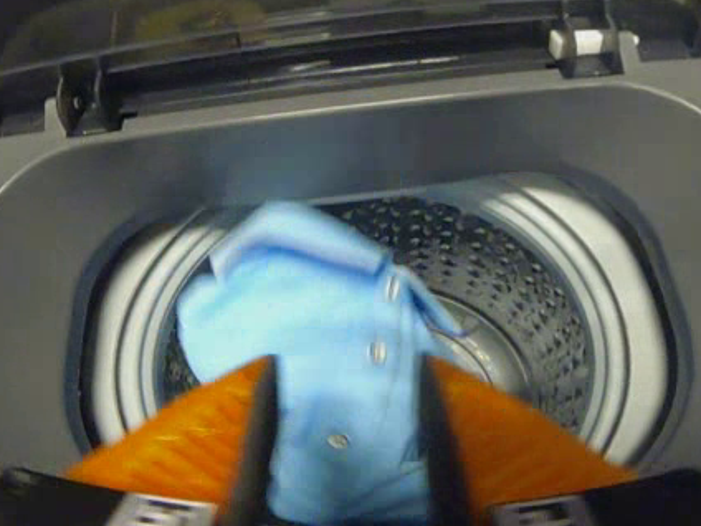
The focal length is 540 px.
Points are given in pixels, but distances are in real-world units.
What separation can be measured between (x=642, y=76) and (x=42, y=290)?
28.9 centimetres

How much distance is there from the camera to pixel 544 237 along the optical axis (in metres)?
0.240

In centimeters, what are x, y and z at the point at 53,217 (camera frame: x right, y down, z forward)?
(-13.9, -1.8, 22.7)

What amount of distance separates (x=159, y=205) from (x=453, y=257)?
0.145 m

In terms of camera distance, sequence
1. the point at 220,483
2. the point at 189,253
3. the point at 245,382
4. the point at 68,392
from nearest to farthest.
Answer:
the point at 220,483, the point at 245,382, the point at 68,392, the point at 189,253

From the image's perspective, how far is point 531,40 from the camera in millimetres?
200

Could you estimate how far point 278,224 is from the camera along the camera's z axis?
0.781 ft

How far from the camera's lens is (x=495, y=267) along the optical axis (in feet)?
0.819

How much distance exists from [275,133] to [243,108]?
1.8cm

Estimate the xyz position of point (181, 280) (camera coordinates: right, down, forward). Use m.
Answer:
(-0.084, 0.012, 0.262)

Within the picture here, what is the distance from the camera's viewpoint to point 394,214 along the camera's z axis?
26.0 cm

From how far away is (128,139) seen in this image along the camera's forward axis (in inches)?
8.30

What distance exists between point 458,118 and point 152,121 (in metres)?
0.130

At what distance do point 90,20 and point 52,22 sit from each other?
1.9 centimetres

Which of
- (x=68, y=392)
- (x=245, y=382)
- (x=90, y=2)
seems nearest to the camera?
(x=245, y=382)

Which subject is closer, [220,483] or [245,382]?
[220,483]

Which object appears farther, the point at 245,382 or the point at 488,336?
the point at 488,336

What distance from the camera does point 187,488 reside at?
94 millimetres

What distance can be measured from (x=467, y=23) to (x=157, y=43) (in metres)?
0.131

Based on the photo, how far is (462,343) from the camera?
24.9cm

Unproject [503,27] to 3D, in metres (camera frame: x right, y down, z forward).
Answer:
(0.064, -0.109, 0.196)

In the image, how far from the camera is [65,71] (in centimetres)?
20.7

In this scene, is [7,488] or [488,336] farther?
[488,336]
